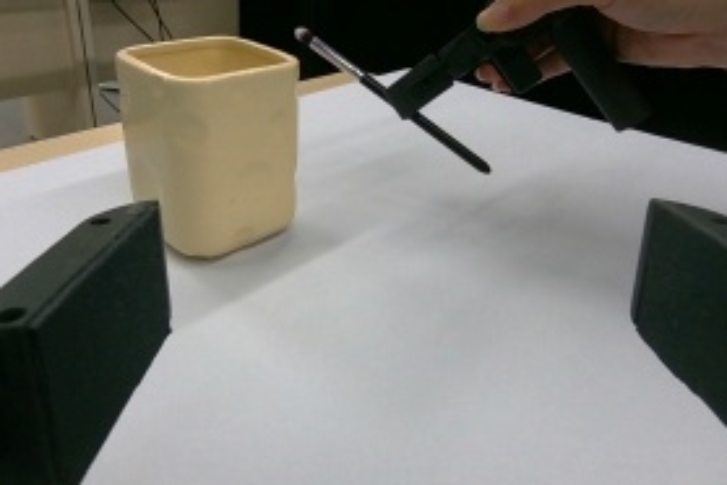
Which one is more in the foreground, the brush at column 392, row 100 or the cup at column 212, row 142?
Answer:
cup
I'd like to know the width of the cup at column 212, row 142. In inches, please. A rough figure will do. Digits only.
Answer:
4
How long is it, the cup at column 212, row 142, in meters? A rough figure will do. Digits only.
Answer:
0.14
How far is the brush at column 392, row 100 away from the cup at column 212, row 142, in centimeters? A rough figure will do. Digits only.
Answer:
12
